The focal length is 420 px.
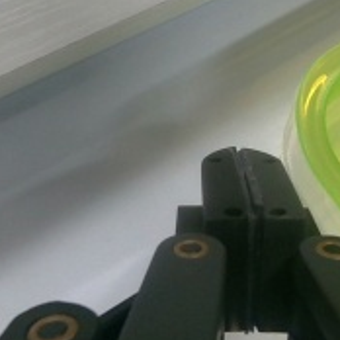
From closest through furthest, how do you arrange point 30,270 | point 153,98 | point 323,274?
point 323,274
point 30,270
point 153,98

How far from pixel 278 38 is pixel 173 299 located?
12.5 cm

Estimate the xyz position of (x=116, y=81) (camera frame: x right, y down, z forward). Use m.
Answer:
(-0.017, -0.029, 0.143)

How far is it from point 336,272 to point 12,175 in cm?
9.7

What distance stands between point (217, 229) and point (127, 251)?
5.1 centimetres

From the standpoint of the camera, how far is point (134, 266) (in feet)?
0.41

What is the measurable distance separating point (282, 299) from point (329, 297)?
0.072 feet

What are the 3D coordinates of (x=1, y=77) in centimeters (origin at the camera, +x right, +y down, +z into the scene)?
(-4.6, -2.5, 12.2)

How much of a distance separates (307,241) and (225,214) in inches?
0.67

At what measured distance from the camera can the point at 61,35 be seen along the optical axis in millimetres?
128

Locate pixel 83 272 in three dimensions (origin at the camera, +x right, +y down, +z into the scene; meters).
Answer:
(-0.024, 0.029, 0.121)

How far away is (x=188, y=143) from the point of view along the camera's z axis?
5.50 inches

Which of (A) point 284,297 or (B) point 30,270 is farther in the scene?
(B) point 30,270

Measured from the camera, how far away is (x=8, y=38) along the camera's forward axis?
0.411ft

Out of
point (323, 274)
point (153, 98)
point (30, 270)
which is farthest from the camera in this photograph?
point (153, 98)

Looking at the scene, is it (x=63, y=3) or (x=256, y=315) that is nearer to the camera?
(x=256, y=315)

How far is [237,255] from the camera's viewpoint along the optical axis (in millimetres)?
81

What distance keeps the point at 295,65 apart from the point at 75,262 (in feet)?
0.34

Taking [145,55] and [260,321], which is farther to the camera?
[145,55]

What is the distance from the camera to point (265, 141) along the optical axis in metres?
0.14

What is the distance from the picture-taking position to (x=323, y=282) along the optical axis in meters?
0.06

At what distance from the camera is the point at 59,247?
0.403ft

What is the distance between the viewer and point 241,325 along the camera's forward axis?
0.08 m
